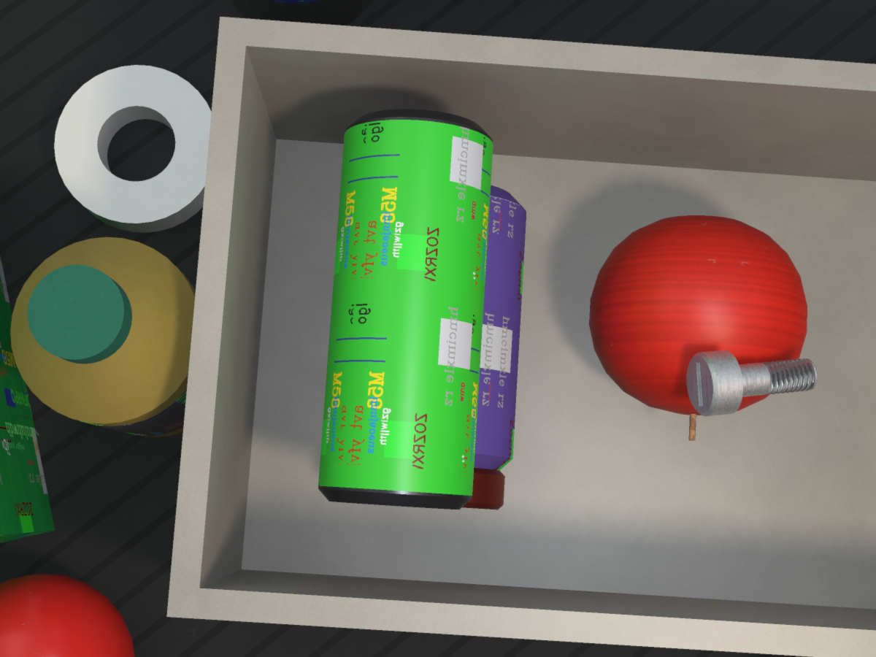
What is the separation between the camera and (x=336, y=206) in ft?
1.846

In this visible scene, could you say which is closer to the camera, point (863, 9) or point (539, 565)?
point (539, 565)

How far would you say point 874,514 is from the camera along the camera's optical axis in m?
0.553

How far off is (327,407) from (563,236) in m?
0.159

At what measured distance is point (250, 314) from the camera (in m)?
0.515

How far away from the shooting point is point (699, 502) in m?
0.551

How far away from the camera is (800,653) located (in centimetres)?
42.9

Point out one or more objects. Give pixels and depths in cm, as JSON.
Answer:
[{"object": "bottle", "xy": [107, 336], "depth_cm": 41.4}]

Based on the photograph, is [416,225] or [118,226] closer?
[416,225]

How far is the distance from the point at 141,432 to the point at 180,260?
0.084m

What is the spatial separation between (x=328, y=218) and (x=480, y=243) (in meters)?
0.122

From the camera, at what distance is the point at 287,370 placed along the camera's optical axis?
553 mm

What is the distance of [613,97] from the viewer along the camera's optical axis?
480mm

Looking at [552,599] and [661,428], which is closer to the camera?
[552,599]

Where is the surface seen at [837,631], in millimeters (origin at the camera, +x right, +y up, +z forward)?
(130, -98, 431)

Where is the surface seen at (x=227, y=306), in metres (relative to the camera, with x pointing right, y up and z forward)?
(-0.071, 0.007, 0.447)

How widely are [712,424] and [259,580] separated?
0.659ft

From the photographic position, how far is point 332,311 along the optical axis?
0.459 metres
